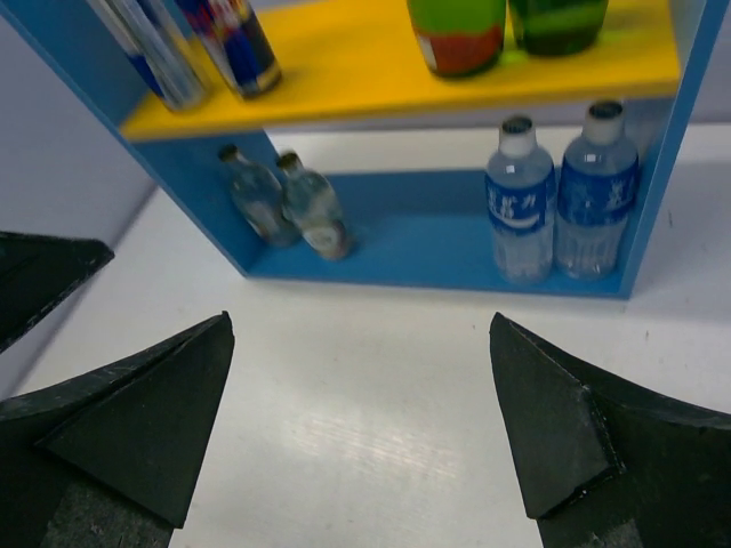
<question>Between the point at (256, 101) and the point at (184, 170), which is nearer the lens? Return JSON.</question>
<answer>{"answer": "point at (256, 101)"}</answer>
<question>Between the point at (505, 200) and the point at (641, 32), which is nearer the lens? Return JSON.</question>
<answer>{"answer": "point at (641, 32)"}</answer>
<question>Between the point at (200, 307) and the point at (639, 399), which is nearer the lens? Return JSON.</question>
<answer>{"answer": "point at (639, 399)"}</answer>
<question>How far off is the point at (431, 315) from whoever took this picture (cm)? Return JSON.</question>
<answer>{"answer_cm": 54.5}</answer>
